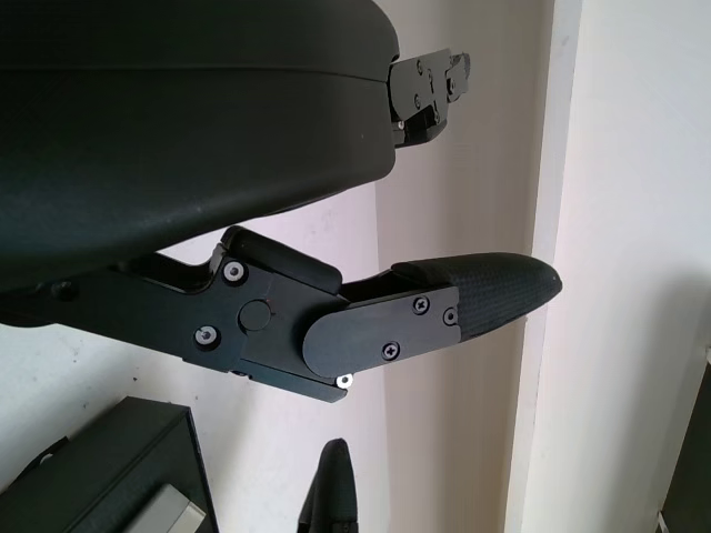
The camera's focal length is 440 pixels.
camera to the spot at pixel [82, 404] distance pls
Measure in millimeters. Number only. 148
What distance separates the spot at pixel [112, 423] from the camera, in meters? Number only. 0.148
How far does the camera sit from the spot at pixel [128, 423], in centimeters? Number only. 14.7
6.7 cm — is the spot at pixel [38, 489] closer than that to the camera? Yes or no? no
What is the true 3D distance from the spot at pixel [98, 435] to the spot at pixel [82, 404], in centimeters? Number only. 1.4
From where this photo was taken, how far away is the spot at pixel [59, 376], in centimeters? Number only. 14.0
